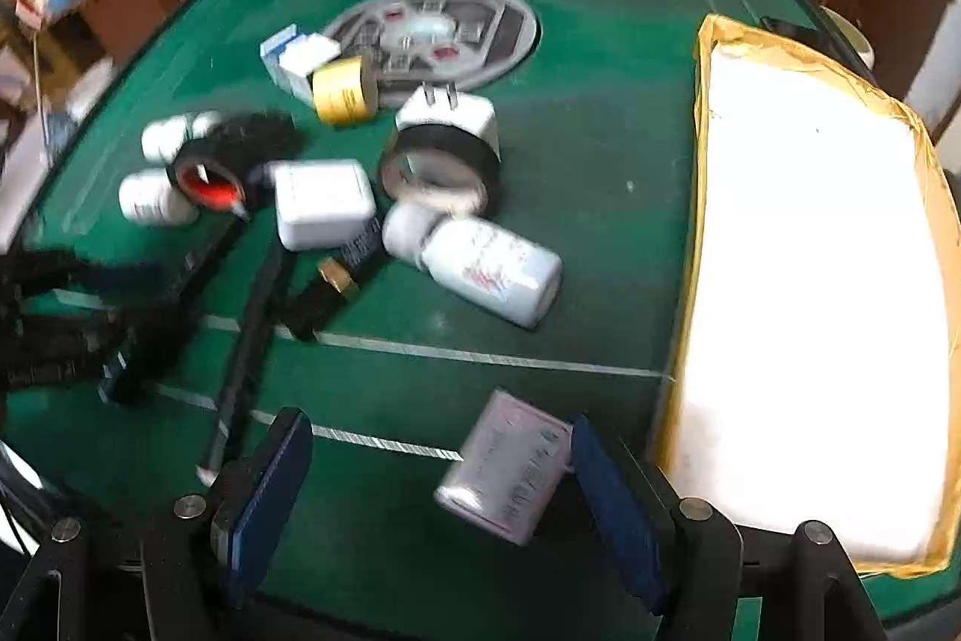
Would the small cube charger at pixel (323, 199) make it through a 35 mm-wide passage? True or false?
False
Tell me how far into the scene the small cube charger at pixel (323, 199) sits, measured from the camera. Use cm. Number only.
21.7
